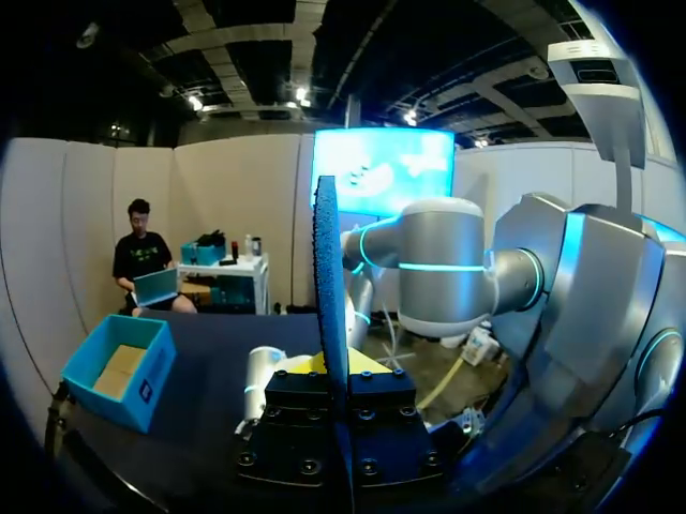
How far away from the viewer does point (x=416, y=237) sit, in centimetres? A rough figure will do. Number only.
26
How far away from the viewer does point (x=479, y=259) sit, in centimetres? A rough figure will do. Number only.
25
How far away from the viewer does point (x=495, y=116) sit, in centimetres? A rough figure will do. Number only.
370
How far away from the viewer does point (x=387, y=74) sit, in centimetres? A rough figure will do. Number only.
336
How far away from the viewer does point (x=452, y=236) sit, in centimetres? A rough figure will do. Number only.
24
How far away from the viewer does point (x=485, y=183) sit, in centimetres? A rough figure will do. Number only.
234
